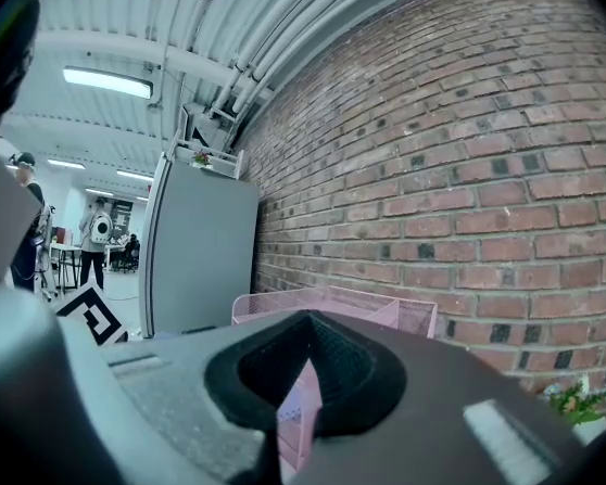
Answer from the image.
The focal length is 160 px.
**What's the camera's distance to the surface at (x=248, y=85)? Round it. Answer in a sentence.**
The camera is 1.03 m from the surface at (x=248, y=85).

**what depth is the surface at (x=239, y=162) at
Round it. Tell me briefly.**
1.33 m, roughly.

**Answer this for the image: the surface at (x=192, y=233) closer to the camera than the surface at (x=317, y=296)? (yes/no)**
no

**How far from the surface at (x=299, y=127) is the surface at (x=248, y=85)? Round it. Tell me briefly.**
Just about 0.87 m.

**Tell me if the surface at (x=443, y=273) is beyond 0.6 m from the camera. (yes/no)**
no

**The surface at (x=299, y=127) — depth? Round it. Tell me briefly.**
Roughly 0.80 m from the viewpoint.

